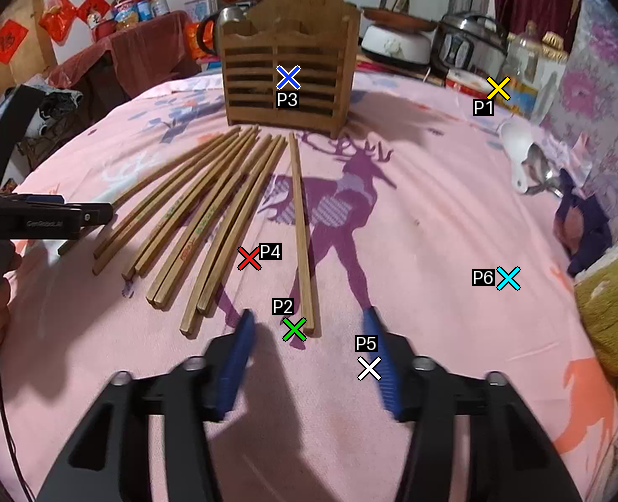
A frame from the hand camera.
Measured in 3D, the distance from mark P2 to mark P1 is 71.1 cm.
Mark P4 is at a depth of 15.3 cm.
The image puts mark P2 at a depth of 12.5 cm.
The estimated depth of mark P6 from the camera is 14.0 cm.
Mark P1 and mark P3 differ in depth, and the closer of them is mark P3.
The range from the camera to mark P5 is 11.1 cm.
